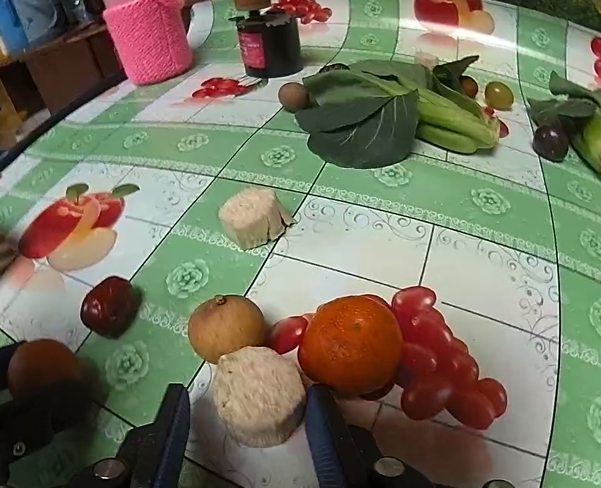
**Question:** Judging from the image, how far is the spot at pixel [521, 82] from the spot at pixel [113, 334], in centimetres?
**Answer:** 41.8 centimetres

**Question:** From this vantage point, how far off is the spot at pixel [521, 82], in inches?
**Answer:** 12.8 inches

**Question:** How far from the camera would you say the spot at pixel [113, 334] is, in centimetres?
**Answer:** 15.0 centimetres

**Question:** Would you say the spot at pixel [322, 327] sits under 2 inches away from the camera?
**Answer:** no

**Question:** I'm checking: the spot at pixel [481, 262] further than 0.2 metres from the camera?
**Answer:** no

